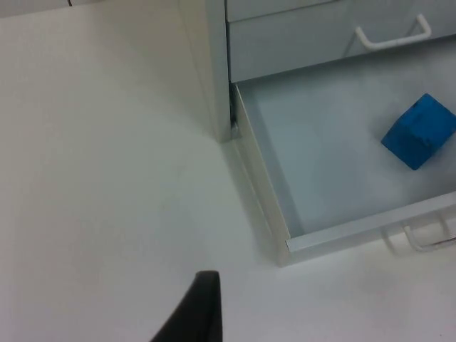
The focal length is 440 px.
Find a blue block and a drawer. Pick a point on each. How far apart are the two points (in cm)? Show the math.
Blue block: pixel (423, 128), depth ≈ 44.5 cm
Drawer: pixel (331, 189), depth ≈ 47.5 cm
Offset across the image ≈ 10.5 cm
Depth offset = 47.5 - 44.5 = 3.0 cm
Distance = √(offset across the image² + depth offset²) = √(10.5² + 3.0²) = 10.9 cm
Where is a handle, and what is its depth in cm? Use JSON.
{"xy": [374, 46], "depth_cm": 41.4}
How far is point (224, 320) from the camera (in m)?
0.420
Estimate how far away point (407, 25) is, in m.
0.426
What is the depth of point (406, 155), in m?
0.475
